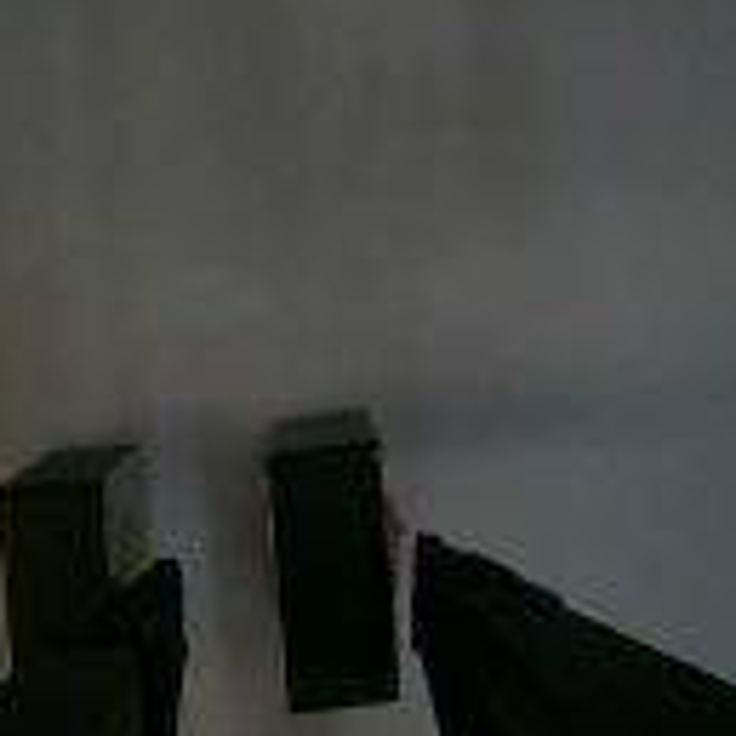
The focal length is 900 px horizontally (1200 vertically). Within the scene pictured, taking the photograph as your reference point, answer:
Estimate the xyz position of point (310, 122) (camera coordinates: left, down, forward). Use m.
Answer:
(0.012, -0.037, 0.187)

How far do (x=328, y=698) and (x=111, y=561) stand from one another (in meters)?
0.044

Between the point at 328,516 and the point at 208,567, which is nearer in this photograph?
the point at 328,516

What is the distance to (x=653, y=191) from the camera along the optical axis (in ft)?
0.630

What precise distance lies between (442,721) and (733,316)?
0.329 feet

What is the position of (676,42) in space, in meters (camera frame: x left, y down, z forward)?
(-0.060, -0.048, 0.191)

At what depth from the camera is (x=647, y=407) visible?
0.639 ft

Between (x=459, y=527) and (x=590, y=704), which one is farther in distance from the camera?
(x=459, y=527)

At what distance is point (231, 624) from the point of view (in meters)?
0.192

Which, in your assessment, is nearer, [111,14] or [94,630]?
[94,630]

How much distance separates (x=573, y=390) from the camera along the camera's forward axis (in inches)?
7.62

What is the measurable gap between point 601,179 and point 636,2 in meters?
0.026

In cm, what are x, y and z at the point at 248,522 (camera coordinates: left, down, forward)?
(2.6, 2.5, 19.1)

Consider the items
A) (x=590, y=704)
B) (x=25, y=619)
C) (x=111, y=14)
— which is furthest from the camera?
(x=111, y=14)

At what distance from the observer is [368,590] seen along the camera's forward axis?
157 mm

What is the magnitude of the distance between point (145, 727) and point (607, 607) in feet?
0.384

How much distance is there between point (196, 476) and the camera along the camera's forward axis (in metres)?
0.190

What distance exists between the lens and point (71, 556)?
15.4cm

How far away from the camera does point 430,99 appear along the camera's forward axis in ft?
0.618

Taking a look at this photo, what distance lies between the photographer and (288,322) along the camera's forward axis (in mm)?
189

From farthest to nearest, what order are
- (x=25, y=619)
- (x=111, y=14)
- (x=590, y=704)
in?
(x=111, y=14) > (x=25, y=619) > (x=590, y=704)

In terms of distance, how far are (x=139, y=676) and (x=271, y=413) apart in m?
0.087

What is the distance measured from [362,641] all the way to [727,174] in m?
0.104
